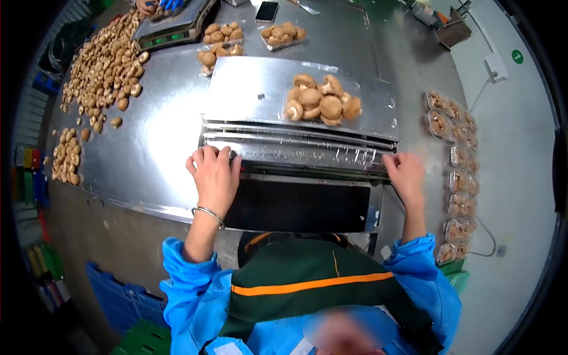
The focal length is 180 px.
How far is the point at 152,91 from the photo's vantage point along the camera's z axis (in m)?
0.516

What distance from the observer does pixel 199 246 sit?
0.250 meters

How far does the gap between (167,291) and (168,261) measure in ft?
0.192

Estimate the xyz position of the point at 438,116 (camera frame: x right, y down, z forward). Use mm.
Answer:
(659, -245, 581)

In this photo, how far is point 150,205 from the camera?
48.5cm

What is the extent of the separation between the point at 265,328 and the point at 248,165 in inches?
13.00

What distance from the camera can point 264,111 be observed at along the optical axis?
38.5 cm

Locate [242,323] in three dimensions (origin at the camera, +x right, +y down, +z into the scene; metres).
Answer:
(-0.052, 0.165, 0.142)

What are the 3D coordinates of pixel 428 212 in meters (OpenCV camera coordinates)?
(0.661, 0.193, 0.673)

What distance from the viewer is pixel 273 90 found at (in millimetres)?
391

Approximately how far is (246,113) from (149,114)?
18.41 inches

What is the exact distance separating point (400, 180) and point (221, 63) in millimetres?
495

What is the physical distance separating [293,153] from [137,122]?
64.7 cm

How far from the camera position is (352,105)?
333 millimetres

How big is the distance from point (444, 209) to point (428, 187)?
188 mm

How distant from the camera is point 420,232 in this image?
299 millimetres

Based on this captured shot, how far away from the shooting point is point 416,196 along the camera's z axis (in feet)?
0.991

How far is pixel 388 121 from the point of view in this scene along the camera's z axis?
113.3 centimetres
